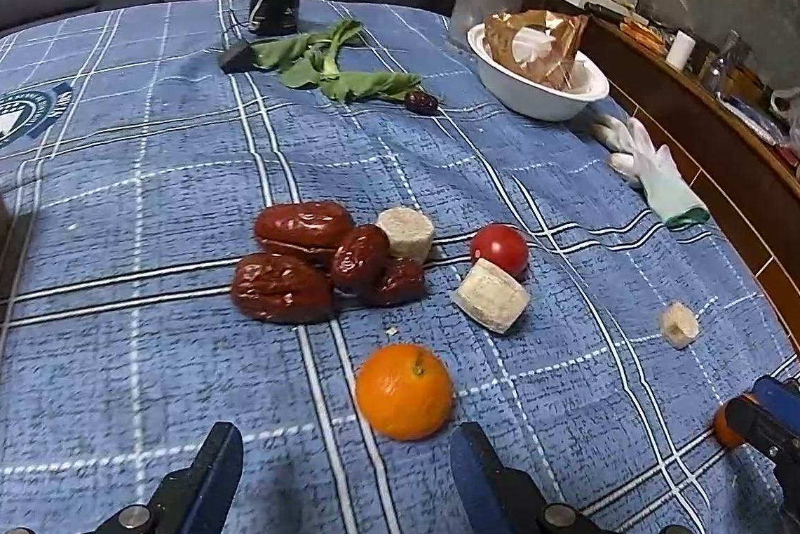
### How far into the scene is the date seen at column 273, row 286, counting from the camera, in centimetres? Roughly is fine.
Around 17 cm.

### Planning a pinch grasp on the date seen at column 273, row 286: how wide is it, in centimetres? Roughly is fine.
Just about 3 cm.

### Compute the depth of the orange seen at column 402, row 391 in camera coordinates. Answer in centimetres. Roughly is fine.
The camera is 14 cm from the orange seen at column 402, row 391.

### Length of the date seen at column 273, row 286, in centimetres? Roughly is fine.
Roughly 4 cm.

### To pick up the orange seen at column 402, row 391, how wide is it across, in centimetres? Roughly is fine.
About 3 cm.

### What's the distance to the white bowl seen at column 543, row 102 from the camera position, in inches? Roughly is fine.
It's roughly 13 in from the lens.

